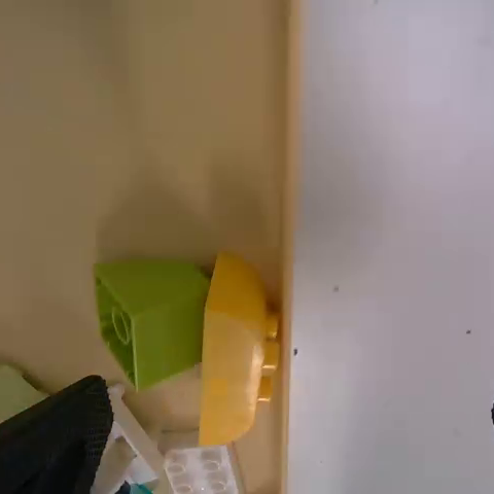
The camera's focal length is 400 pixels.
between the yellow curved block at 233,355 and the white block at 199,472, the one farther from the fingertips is the white block.
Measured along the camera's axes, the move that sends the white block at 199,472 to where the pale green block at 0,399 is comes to 6.2 centimetres left, 5.2 centimetres up and 4.5 centimetres back.
